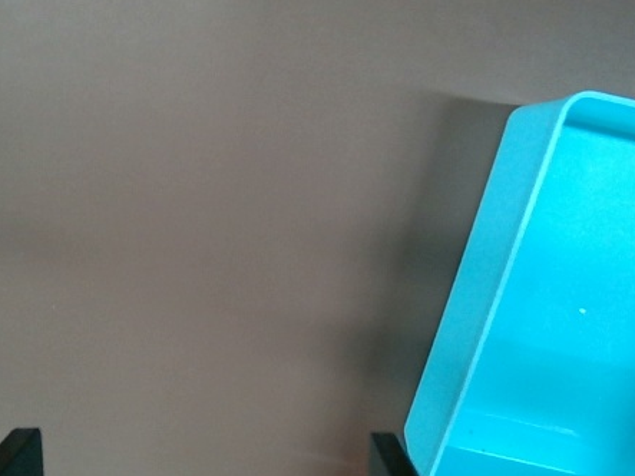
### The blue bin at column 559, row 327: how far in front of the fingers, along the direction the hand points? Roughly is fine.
About 0.30 m along the axis.

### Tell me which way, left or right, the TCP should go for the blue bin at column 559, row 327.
Right!

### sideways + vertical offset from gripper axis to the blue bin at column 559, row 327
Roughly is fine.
It's 0.28 m right and 0.05 m down.

